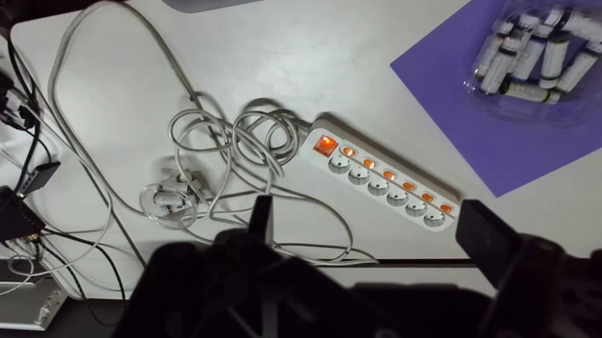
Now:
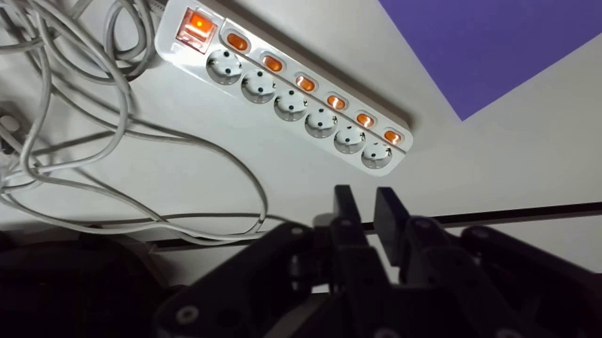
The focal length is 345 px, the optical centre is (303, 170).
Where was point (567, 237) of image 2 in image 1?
hidden
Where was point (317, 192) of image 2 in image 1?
[388, 237]
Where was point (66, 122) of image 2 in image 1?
[229, 184]
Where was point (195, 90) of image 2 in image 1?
[314, 170]
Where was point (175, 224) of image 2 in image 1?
[286, 249]
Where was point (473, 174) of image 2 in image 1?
hidden
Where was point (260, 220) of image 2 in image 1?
[346, 252]
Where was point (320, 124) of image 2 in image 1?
[396, 196]
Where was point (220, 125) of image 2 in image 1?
[327, 191]
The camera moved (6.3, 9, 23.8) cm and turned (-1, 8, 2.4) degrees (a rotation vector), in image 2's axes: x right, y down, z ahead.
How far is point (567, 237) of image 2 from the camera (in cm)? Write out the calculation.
In image 1: hidden, so can't triangulate
Estimated depth: about 56.9 cm
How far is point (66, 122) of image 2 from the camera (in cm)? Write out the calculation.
In image 1: (229, 184)
Lens distortion: small
Corrected for the turn = (229, 184) rotated by (1, -8, -2.4) degrees = (177, 183)
Disparity in x = 177 - 66 = 111 px
Pixels from centre = 177 - 303 = -126 px
Depth = (focal length * move right - pixels from centre * move ahead) / disparity = (345 * 6.3 - (-126) * 23.8) / 111 = (2173.5 - (-2998.8)) / 111 = 5172.3 / 111 = 46.6 cm
